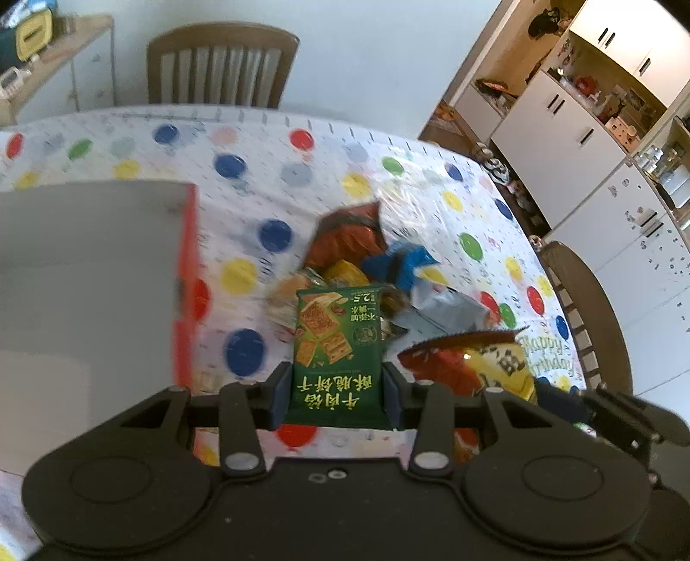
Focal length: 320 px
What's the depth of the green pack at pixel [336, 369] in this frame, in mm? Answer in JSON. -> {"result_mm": 122}
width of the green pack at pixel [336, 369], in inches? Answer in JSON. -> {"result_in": 1.4}
